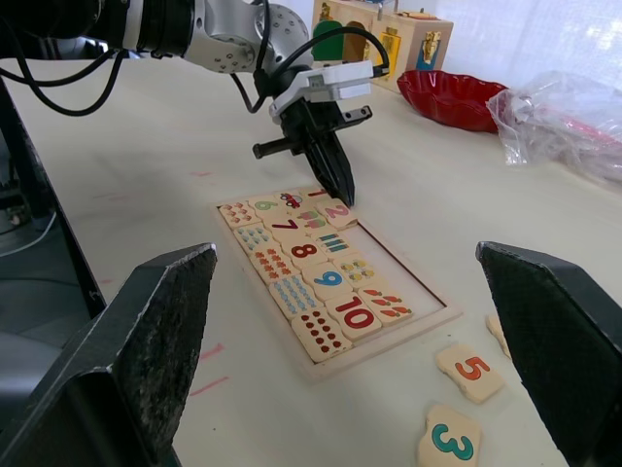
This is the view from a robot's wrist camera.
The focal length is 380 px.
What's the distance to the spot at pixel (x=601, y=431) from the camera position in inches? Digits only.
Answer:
2.4
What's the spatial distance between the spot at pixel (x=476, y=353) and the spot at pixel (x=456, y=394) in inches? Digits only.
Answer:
1.5
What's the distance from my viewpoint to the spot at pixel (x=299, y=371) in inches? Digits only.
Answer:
8.7
